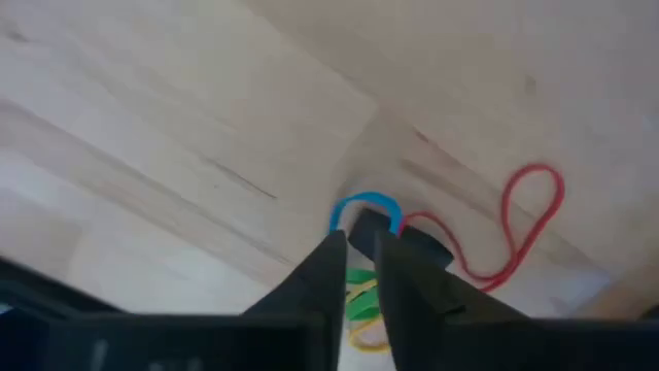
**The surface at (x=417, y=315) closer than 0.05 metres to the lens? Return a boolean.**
false

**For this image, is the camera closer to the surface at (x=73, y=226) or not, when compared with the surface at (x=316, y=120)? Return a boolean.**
false

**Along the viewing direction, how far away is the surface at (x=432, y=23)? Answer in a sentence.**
I'd estimate 0.135 metres.

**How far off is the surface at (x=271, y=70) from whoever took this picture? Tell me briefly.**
Around 0.143 metres.

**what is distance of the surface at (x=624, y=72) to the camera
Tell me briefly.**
Close to 0.144 metres.

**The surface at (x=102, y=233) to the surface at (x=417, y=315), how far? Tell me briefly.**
Close to 0.179 metres.

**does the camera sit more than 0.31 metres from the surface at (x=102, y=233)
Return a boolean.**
false

